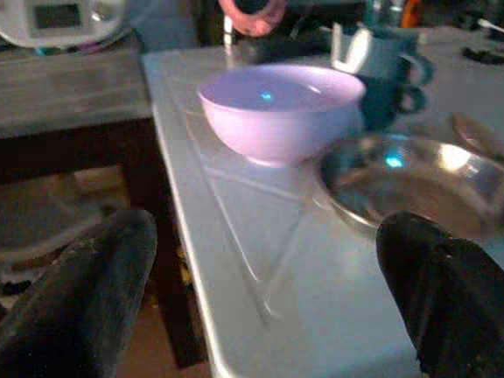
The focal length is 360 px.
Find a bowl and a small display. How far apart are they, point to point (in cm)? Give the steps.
Bowl: pixel (291, 122), depth ≈ 26.8 cm
Small display: pixel (64, 15), depth ≈ 73.6 cm
Gap across the image ≈ 53.1 cm
Depth gap = 73.6 - 26.8 = 46.8 cm
Distance = sqrt(gap across the image^2 + depth gap^2) = sqrt(53.1^2 + 46.8^2) = 70.8 cm
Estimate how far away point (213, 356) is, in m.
0.180
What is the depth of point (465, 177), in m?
0.274
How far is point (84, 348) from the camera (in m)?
0.061
